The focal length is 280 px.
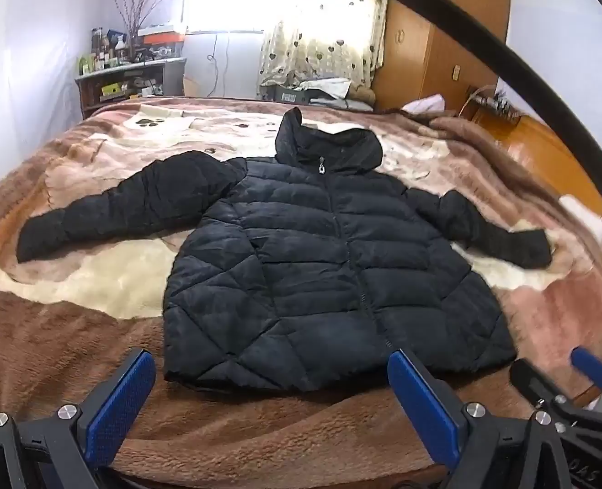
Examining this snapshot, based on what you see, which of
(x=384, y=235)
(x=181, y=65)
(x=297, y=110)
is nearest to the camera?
(x=384, y=235)

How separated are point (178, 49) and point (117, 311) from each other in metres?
2.210

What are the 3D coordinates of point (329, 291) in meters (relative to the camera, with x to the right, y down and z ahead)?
(0.038, 0.062, 0.369)

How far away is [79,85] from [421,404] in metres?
2.389

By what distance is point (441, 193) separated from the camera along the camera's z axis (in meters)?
0.774

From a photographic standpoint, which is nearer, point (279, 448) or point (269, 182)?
point (279, 448)

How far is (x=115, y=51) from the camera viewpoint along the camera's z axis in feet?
4.655

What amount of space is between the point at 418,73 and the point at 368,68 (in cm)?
68.7

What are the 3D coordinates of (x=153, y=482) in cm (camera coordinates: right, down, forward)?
(-13.5, 22.5, 16.6)

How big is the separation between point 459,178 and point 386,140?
0.367m

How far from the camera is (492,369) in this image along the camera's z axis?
0.305 metres

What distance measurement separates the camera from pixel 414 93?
4.594ft

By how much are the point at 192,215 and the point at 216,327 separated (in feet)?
0.824

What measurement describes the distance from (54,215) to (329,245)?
517mm

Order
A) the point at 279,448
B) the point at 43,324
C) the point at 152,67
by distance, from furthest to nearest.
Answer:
the point at 152,67 → the point at 43,324 → the point at 279,448

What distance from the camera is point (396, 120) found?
1.363m

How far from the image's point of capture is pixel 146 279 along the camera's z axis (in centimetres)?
36.2

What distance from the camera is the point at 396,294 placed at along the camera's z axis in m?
0.379

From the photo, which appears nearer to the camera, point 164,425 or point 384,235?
point 164,425

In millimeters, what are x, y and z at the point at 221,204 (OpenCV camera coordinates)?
(-143, -73, 492)

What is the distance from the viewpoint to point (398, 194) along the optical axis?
64.1 cm

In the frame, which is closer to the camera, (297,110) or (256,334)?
(256,334)

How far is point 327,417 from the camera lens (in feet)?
0.801
